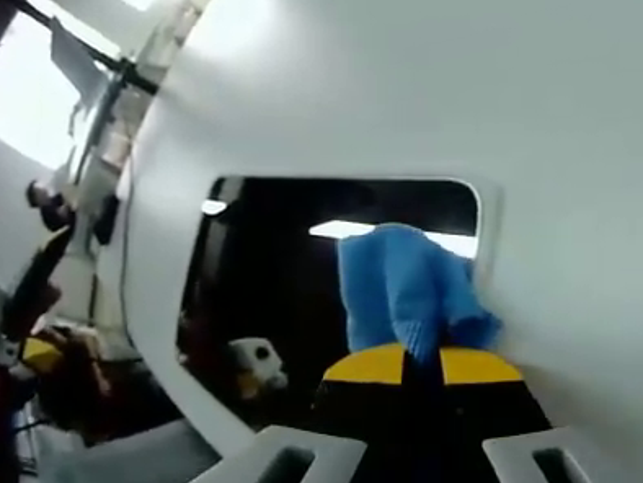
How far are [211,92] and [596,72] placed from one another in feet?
1.330

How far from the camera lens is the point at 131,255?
0.440 meters

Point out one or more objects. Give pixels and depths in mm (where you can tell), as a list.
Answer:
- cloth (412, 288): 108 mm
- mirror (307, 263)

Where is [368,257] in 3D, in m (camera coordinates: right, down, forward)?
(0.017, 0.006, 0.126)

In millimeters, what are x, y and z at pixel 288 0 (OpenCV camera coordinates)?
(-58, -283, 342)

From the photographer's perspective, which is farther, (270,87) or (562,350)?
(270,87)

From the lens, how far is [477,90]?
0.145 m

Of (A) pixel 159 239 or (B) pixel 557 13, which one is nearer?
(B) pixel 557 13

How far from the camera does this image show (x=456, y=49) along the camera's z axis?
160mm

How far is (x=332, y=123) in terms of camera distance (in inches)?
8.29

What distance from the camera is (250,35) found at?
0.373 m

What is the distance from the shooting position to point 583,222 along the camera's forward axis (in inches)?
3.97

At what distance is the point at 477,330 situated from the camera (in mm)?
102

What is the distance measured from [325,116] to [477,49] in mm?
106

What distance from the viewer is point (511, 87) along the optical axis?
0.132 meters

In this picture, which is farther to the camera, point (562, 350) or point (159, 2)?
point (159, 2)

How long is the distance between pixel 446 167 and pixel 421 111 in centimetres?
3.8

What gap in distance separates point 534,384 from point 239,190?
22.8 cm
